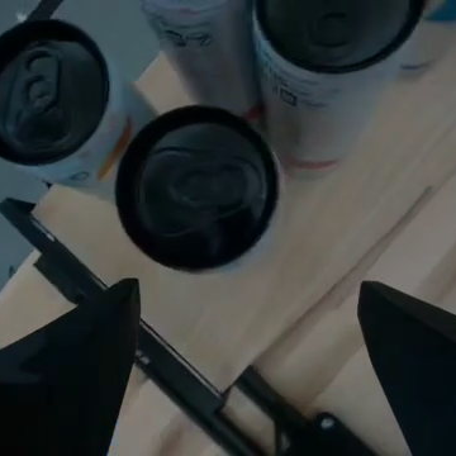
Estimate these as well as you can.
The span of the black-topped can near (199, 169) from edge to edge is 5.3 cm.
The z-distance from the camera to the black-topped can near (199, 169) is 13.4 cm.
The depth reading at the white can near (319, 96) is 14.4 cm.
